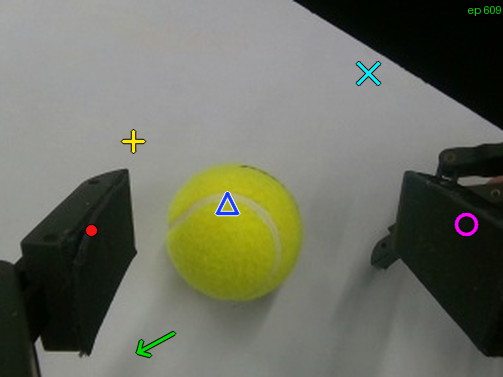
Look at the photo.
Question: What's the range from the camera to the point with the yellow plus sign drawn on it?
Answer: Approximately 22.3 centimeters

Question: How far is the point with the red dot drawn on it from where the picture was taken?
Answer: Approximately 7.4 centimeters

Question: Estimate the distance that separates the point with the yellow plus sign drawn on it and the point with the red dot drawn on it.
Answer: Approximately 16.0 centimeters

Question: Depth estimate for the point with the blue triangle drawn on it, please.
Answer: Approximately 15.7 centimeters

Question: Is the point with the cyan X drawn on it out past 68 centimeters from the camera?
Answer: No

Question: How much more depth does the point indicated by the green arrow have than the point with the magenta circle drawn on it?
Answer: Approximately 9.2 centimeters

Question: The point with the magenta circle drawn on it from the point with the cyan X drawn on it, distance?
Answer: Approximately 27.5 centimeters

